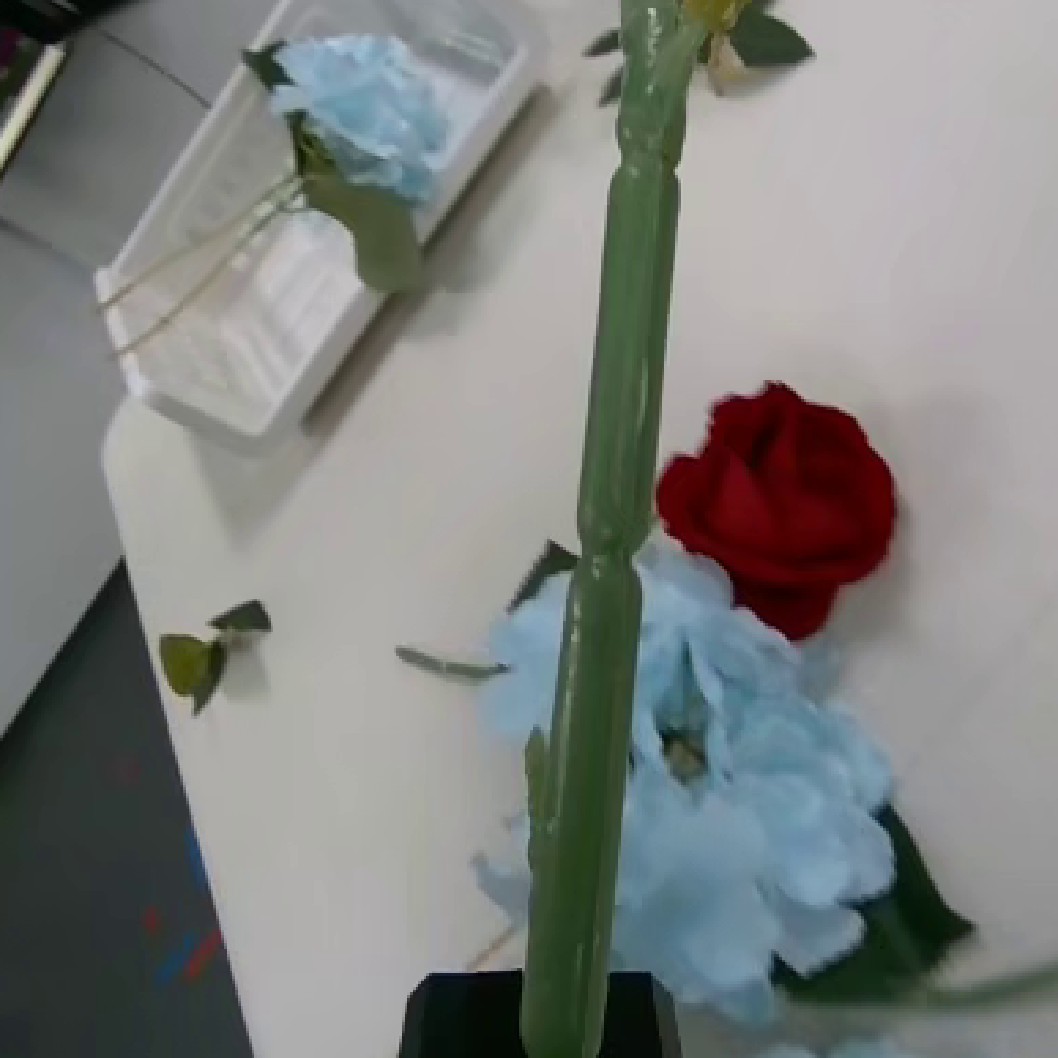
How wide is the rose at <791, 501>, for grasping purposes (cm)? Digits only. 8.0
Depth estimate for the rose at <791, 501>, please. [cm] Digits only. 39.5
